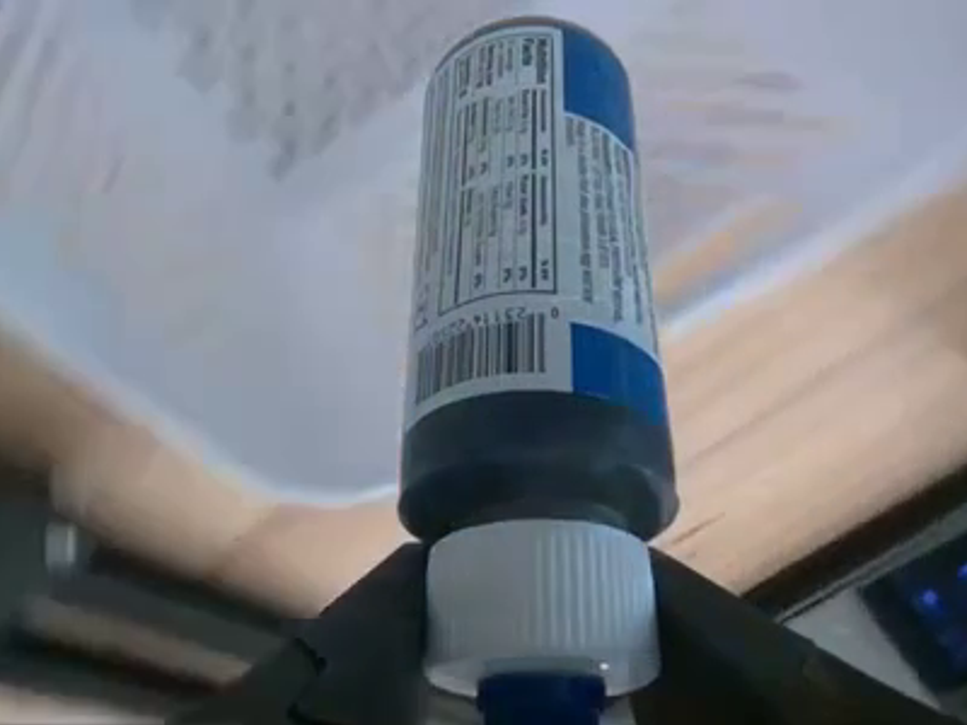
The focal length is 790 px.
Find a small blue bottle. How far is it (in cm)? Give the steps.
Position in the image: (530, 267)
Edges: (402, 443), (670, 443)
Size in pixels = 670 - 402 = 268 px
Actual size: about 3.3 cm
Distance from the camera = focal length * actual size / size in pixels = 790 * 3.3 / 268 = 9.7 cm
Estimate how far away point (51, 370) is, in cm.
21.3
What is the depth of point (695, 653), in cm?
7.8
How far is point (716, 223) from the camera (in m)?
0.237
